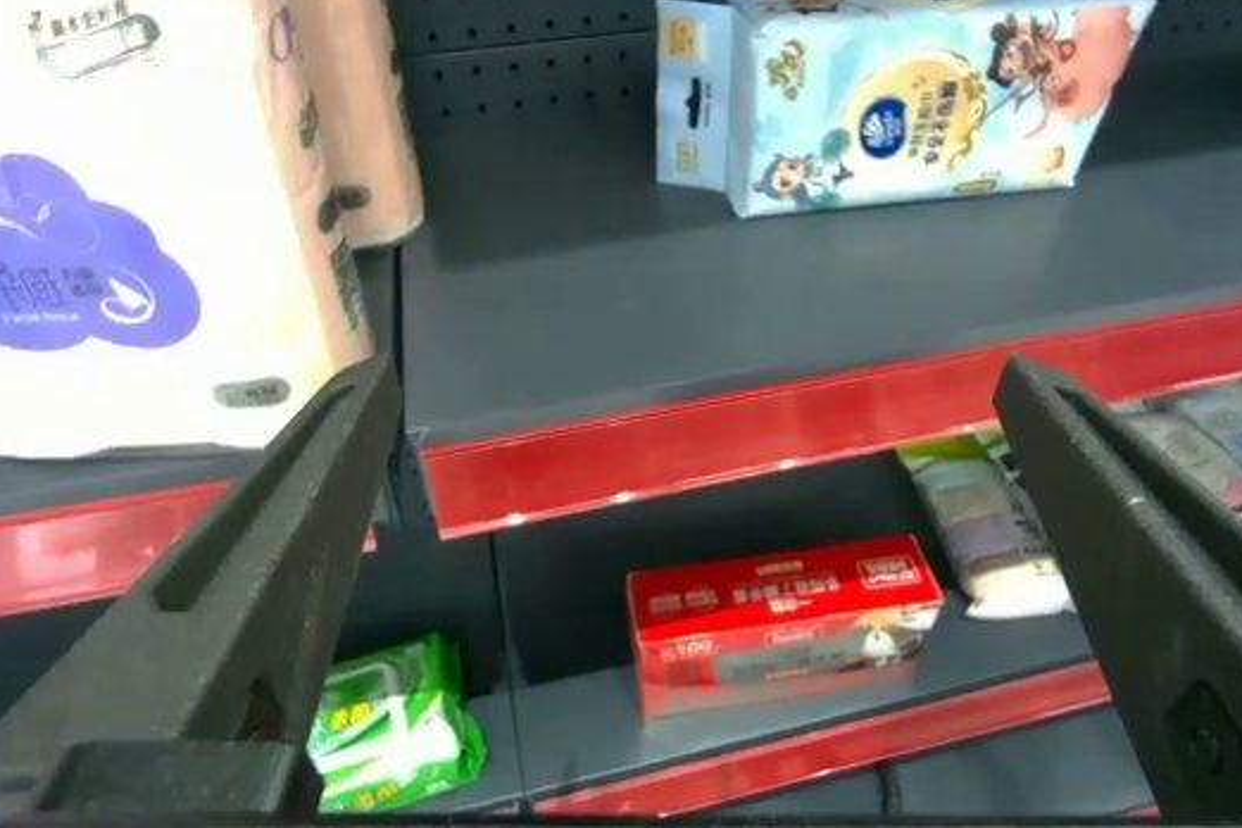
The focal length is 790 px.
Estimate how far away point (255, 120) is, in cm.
25.0
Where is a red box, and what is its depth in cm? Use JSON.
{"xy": [788, 619], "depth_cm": 58.9}
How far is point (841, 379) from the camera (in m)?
0.35
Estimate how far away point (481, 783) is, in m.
0.63
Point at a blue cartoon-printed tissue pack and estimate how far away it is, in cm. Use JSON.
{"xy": [907, 79], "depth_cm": 39.5}
